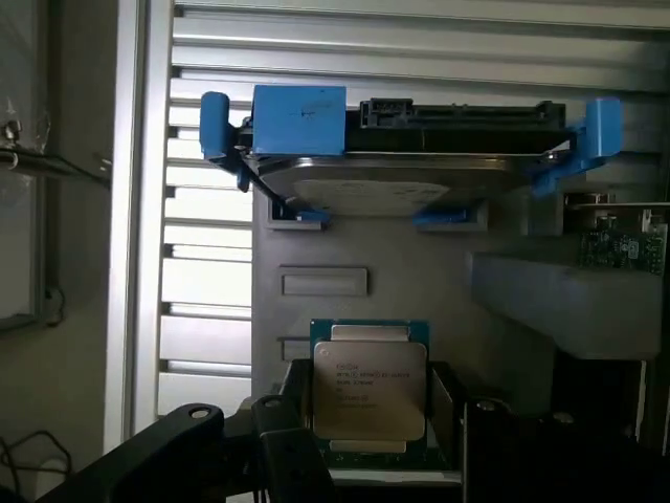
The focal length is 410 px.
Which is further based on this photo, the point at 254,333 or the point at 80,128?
the point at 80,128

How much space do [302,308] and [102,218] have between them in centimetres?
103.6

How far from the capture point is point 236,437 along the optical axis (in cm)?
9.6

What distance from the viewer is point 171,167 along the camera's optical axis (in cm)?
27.7

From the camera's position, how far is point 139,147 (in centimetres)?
28.1

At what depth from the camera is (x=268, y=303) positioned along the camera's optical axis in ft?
0.886

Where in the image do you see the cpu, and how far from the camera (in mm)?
(367, 381), 138 mm

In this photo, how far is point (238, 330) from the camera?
0.918 ft

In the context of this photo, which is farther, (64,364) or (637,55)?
(64,364)

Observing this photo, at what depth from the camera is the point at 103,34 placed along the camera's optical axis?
106.3 centimetres

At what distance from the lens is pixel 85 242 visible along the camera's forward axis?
43.46 inches

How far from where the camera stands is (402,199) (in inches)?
7.49

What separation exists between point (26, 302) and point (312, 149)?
118.3cm

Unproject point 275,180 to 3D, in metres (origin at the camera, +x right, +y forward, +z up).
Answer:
(-0.021, 0.148, 0.027)

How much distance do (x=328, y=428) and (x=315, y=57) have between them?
0.233 m

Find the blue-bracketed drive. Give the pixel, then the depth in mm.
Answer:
(403,158), 122 mm

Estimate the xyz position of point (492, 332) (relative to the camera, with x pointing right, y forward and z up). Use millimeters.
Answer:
(103, 268, -50)

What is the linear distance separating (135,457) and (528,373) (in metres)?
0.253

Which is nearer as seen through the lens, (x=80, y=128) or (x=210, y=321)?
(x=210, y=321)
